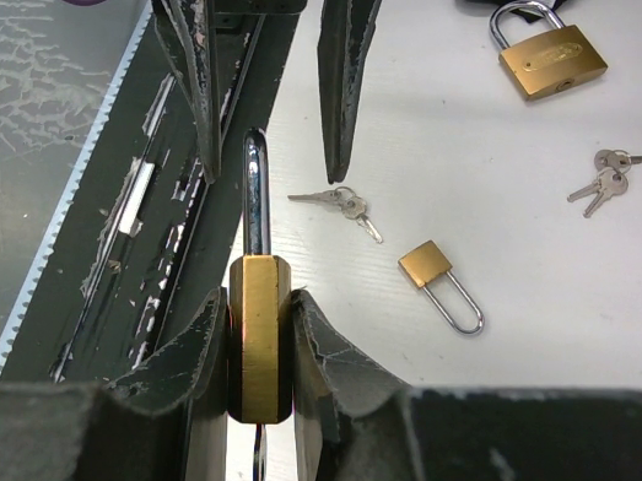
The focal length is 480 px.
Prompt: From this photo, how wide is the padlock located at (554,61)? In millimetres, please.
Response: 67mm

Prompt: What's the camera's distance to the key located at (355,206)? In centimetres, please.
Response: 38.4cm

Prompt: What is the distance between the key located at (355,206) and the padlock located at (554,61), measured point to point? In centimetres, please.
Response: 20.3cm

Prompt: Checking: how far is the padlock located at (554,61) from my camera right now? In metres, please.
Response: 0.388m

